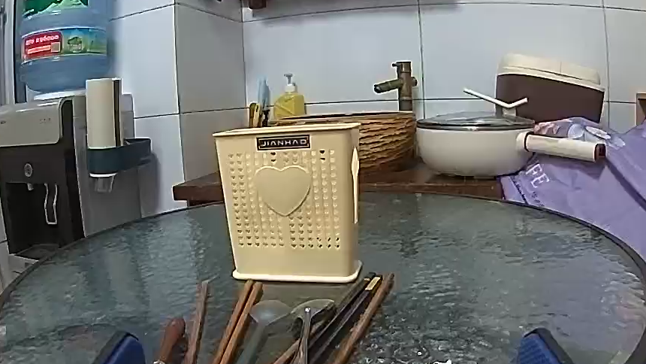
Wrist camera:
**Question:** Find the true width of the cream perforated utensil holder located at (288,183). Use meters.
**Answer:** 0.134 meters

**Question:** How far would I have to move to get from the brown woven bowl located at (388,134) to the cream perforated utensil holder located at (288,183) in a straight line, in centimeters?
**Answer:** 65.7 centimeters

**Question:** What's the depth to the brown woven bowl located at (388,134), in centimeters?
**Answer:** 106.5 centimeters

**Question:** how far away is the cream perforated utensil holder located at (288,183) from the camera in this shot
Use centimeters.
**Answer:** 44.7 centimeters

